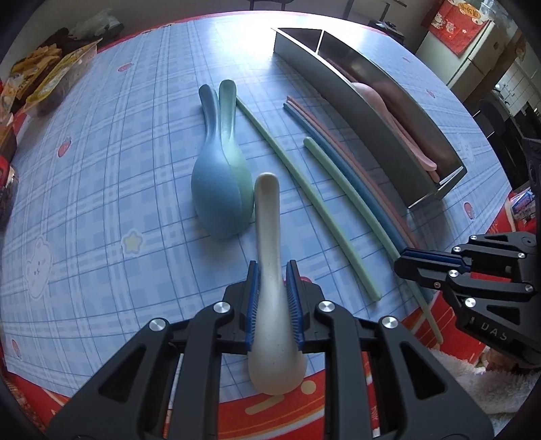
Q1. distance the cream spoon at (267, 257) and the table at (101, 152)
A. 18.4 centimeters
B. 29.1 centimeters
C. 11.6 centimeters
A1. A

Q2. how far is it the surface at (107, 108) to the surface at (213, 94)
A. 31.2 centimeters
B. 6.8 centimeters
C. 14.6 centimeters
A2. C

Q3. Estimate how far from the lens the cream spoon at (267, 257) is.
A. 5.1 centimeters
B. 12.7 centimeters
C. 8.1 centimeters
A3. B

Q4. Compute the depth of the surface at (107, 108) in camera coordinates.
A. 36.3 centimeters
B. 16.6 centimeters
C. 79.4 centimeters
A4. B

Q5. Need depth of the table at (101, 152) from the camera.
A. 25.0 centimeters
B. 43.0 centimeters
C. 74.0 centimeters
D. 14.5 centimeters
A5. D

Q6. What distance is the surface at (313, 105) from the camera at?
A. 4.8 centimeters
B. 9.6 centimeters
C. 19.1 centimeters
A6. C

Q7. What distance is the surface at (175, 162) from the camera at?
A. 7.8 centimeters
B. 15.0 centimeters
C. 28.6 centimeters
D. 54.6 centimeters
A7. B

